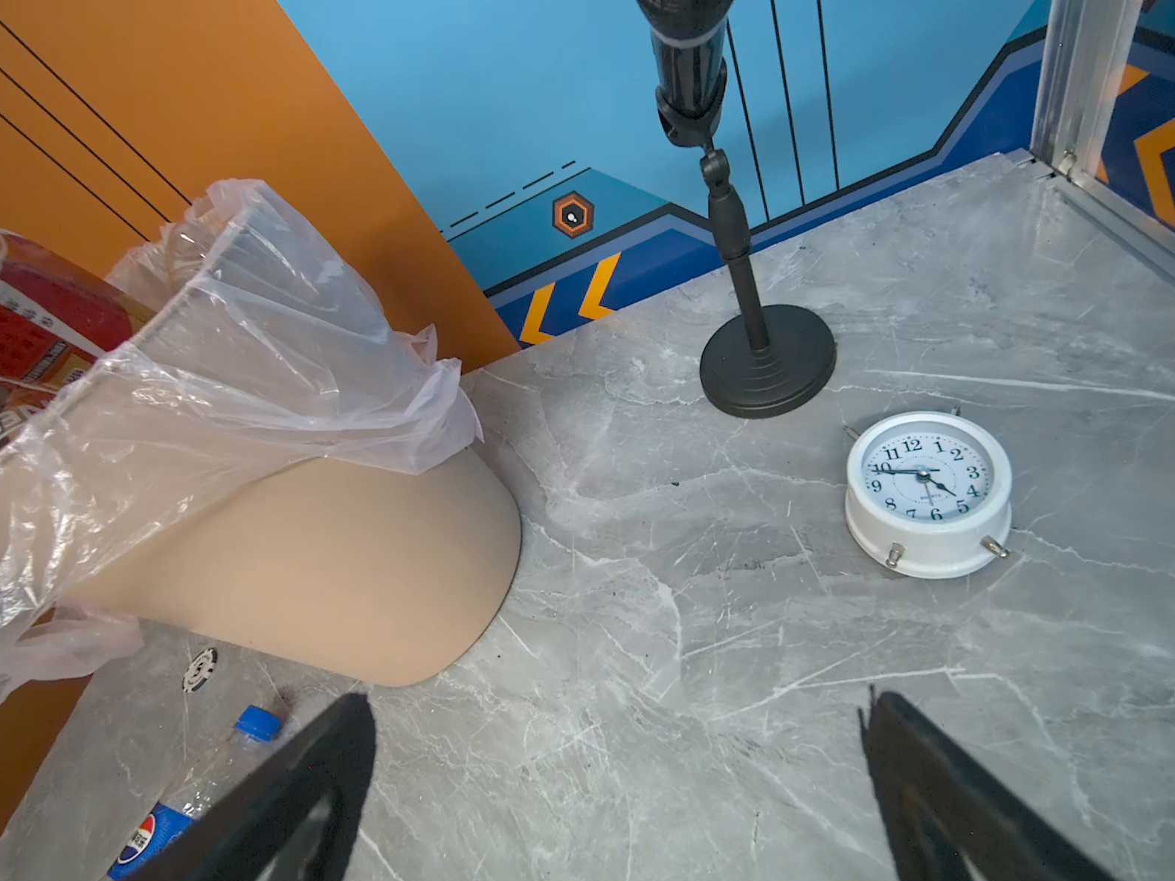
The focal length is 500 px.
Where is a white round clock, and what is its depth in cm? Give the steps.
Position in the image: (929, 469)
Opposite edges: (925, 578), (931, 412)
Apparent size = sqrt((931 - 925)**2 + (578 - 412)**2) = 166 px
Real size ~ 9.2 cm
Depth = focal length * real size / apparent size = 500 * 9.2 / 166 = 27.7 cm
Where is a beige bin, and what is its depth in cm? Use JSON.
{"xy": [349, 568], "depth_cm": 30.1}
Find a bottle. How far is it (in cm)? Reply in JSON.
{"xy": [220, 769], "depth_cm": 43.5}
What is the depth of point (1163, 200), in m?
0.411
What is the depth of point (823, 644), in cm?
29.9
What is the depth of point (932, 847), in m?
0.078
